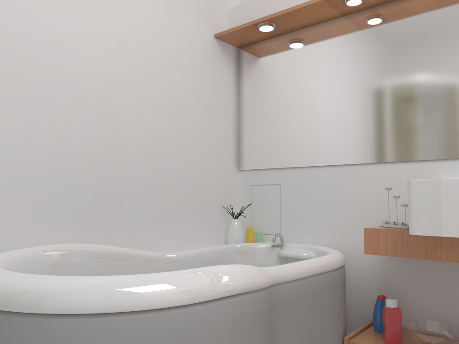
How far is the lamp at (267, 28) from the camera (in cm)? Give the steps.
Endpoints: (257, 26), (275, 26)
Physical size ≈ 11.3 cm
Size in the image = 275 − 257 = 18 px
Focal length ≈ 400 px
Distance from the camera = focal length × physical size / size in the image = 400 × 11.3 / 18 = 251.1 cm
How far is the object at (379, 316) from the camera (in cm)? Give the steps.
Endpoints: (380, 295), (377, 332)
Physical size ≈ 19.0 cm
Size in the image = √((380 − 377)² + (332 − 295)²) = 37 px
Distance from the camera = focal length × physical size / size in the image = 400 × 19.0 / 37 = 205.4 cm
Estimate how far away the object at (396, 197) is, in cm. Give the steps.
Endpoints: (390, 187), (390, 227)
Physical size ≈ 19.4 cm
Size in the image = 227 − 187 = 40 px
Distance from the camera = focal length × physical size / size in the image = 400 × 19.4 / 40 = 194.0 cm
